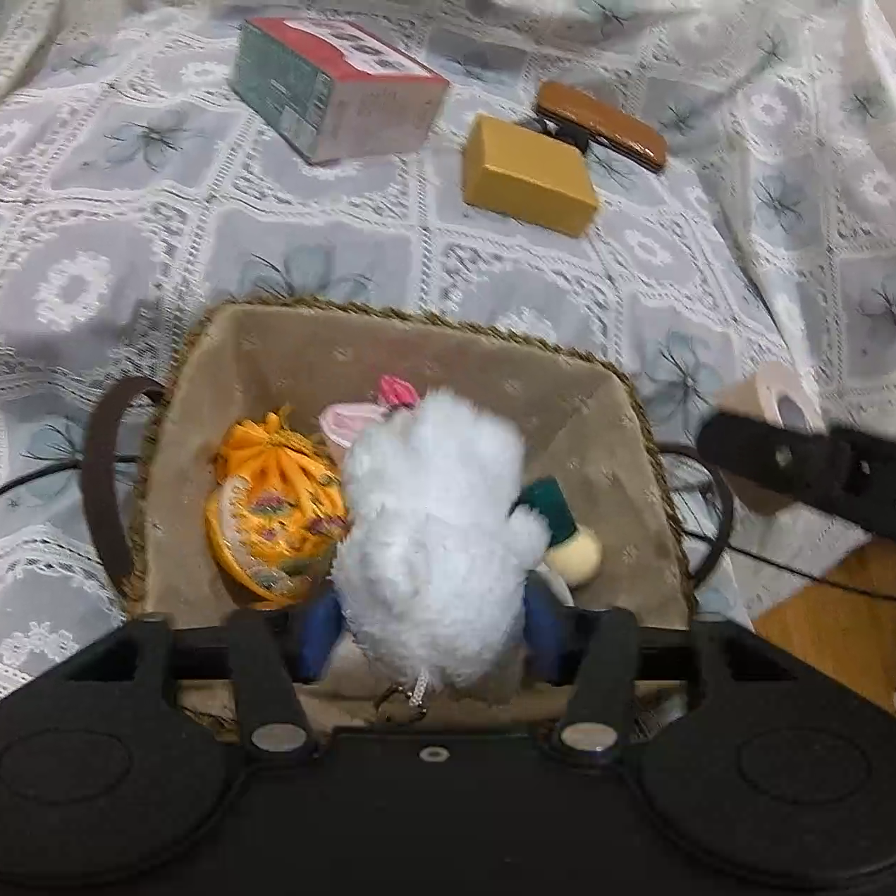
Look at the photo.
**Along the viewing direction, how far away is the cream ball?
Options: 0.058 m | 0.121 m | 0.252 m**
0.252 m

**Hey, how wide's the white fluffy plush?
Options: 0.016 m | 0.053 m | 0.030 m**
0.053 m

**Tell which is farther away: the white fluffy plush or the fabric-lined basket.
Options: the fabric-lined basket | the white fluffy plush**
the fabric-lined basket

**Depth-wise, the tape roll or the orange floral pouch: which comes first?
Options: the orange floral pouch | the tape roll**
the tape roll

